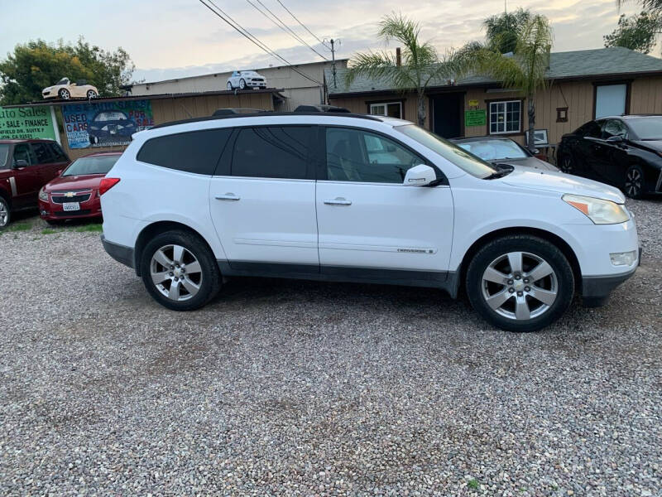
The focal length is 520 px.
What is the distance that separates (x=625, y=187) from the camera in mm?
9828

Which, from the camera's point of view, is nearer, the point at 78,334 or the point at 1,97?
the point at 78,334

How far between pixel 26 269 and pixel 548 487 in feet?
23.3

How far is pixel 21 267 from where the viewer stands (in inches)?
290

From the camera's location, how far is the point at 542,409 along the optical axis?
3078 millimetres

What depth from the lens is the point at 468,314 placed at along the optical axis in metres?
4.58

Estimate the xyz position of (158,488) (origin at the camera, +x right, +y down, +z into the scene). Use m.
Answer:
(-0.85, 1.18, 2.56)

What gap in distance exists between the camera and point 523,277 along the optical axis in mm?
4008

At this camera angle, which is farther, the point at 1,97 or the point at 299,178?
the point at 1,97

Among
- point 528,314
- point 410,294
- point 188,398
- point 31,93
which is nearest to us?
point 188,398

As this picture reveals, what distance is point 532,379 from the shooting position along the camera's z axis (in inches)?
135

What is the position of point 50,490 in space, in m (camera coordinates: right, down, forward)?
(-1.40, 1.20, 2.58)

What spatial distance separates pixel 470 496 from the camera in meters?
2.42

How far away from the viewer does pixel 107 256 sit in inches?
302

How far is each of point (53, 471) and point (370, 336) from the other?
236 cm

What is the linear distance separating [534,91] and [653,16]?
886 centimetres

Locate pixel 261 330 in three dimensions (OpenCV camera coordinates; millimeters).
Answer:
(-595, 702, 4469)

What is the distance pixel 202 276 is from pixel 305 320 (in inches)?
41.7

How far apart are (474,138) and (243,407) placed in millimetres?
7842

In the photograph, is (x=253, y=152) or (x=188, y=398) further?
(x=253, y=152)

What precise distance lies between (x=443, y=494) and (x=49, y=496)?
1.91 m

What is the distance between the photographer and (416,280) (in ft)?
14.1

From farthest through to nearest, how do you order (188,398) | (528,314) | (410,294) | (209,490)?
(410,294) → (528,314) → (188,398) → (209,490)
